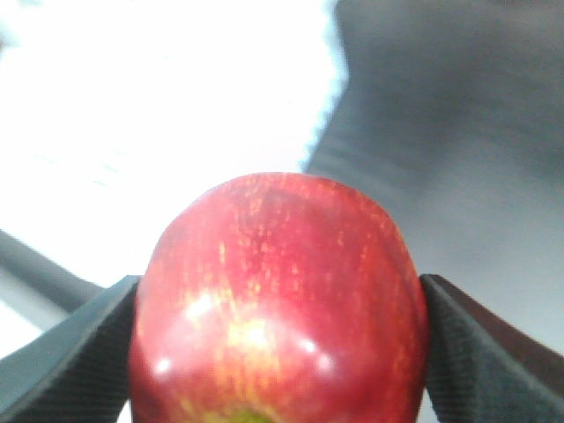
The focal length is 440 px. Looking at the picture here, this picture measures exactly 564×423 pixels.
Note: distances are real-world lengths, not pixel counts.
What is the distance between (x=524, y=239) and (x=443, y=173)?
3.60 inches

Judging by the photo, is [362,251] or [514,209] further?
[514,209]

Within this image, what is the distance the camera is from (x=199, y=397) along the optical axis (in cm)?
8.4

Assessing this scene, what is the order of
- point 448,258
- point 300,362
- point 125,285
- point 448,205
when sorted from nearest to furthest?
point 300,362, point 125,285, point 448,205, point 448,258

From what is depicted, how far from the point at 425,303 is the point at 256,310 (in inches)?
1.82

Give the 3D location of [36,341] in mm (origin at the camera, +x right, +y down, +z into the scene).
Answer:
(-47, 27, 82)

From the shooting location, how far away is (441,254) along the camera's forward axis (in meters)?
0.34

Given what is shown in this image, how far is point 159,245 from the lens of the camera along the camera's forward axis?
0.354ft

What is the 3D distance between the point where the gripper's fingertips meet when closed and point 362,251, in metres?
0.03

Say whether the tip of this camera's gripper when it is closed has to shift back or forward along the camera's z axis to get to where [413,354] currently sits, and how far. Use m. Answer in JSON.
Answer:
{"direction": "back", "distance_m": 0.023}

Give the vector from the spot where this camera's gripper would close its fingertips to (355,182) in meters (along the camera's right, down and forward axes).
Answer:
(0.053, -0.041, 0.208)

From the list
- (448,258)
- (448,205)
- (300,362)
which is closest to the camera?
(300,362)

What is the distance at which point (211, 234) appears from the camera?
10.0 centimetres

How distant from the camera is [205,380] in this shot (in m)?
0.08

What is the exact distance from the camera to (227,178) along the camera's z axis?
0.973 ft

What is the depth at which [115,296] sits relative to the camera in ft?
0.33

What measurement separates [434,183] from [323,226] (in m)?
0.23

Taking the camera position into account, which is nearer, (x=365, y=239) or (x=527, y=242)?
(x=365, y=239)

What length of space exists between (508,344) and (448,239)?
10.57 inches

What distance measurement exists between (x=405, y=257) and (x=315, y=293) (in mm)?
34

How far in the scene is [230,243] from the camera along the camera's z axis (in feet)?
0.32

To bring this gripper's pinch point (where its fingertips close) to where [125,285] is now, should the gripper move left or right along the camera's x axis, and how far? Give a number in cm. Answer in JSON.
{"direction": "left", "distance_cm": 3.9}

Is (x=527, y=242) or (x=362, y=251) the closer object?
(x=362, y=251)

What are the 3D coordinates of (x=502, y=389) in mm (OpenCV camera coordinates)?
(38, 33, 76)

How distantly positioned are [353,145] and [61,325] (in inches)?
10.45

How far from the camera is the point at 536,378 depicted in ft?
0.23

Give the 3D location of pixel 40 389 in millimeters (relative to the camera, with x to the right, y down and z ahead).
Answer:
(-37, 29, 66)
